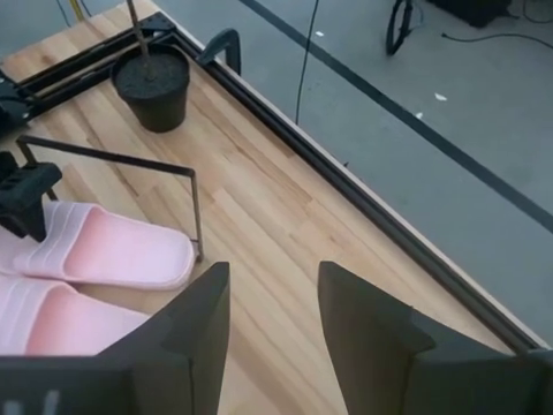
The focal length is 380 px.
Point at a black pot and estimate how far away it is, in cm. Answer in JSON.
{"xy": [156, 96], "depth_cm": 54.5}
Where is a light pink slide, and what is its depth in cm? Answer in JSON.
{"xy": [101, 248], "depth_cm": 44.7}
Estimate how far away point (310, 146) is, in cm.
60.6
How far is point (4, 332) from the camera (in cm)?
38.3
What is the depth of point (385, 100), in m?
1.823
